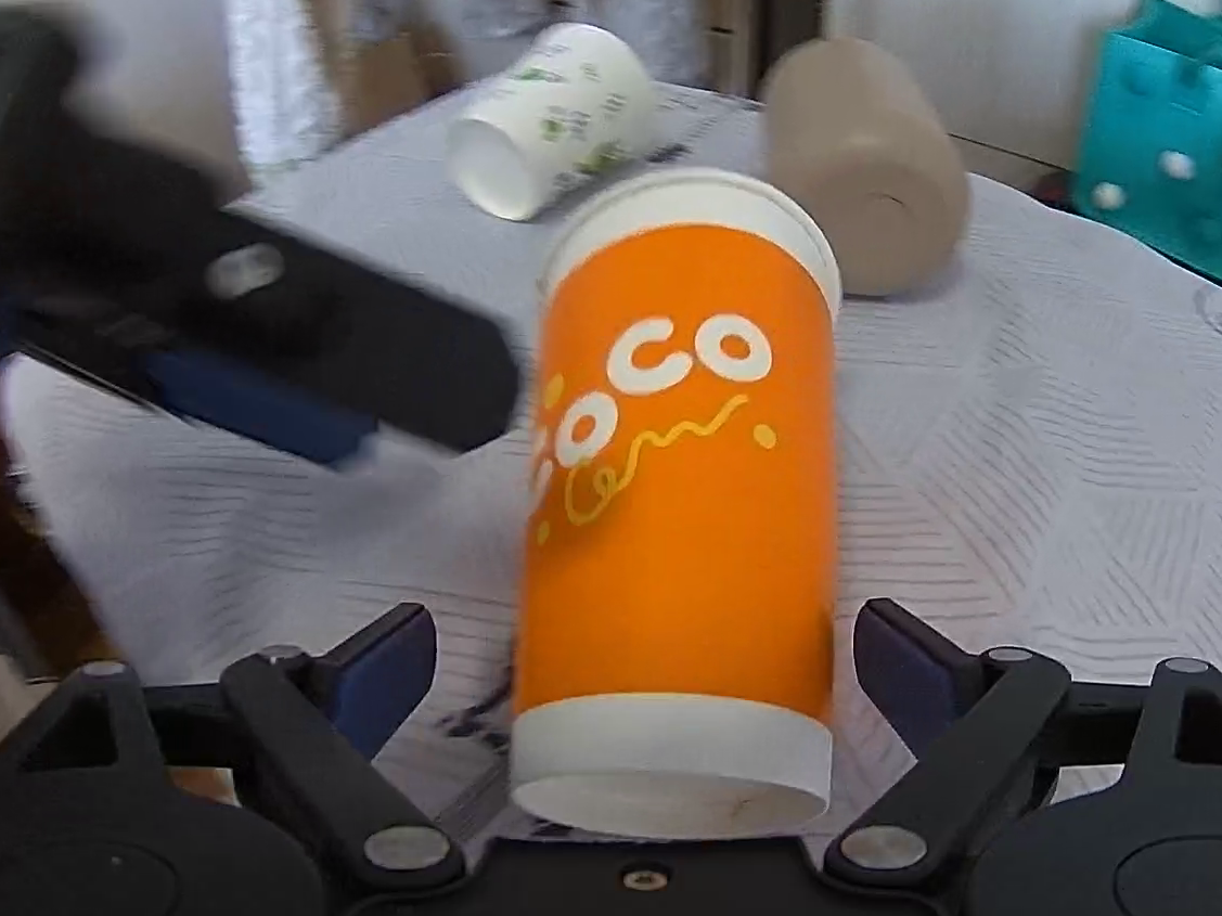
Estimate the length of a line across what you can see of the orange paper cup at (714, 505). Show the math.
True size ≈ 5.1 cm
Edges: (530, 499), (837, 509)
Size in pixels = √((837 - 530)² + (509 - 499)²) = 307 px
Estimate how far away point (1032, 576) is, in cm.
20.4
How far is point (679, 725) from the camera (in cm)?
10.3
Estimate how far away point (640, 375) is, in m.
0.12
